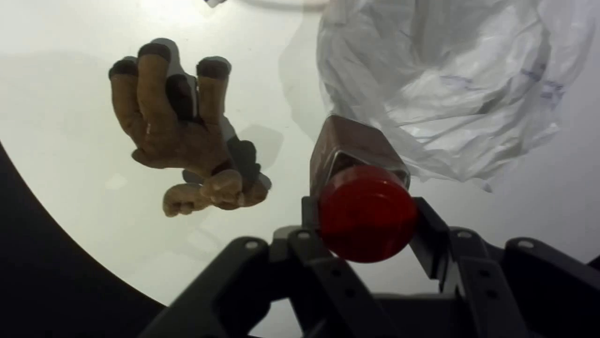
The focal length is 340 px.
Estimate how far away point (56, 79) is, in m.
0.375
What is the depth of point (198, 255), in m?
0.544
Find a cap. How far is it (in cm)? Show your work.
Position in the image: (367, 207)
Endpoints: (364, 165), (372, 262)
Apparent span = sqrt((372 - 364)^2 + (262 - 165)^2) = 97 px
Actual span: about 4.3 cm
Distance = focal length * actual span / apparent span = 340 * 4.3 / 97 = 15.1 cm
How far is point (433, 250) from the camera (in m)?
0.134
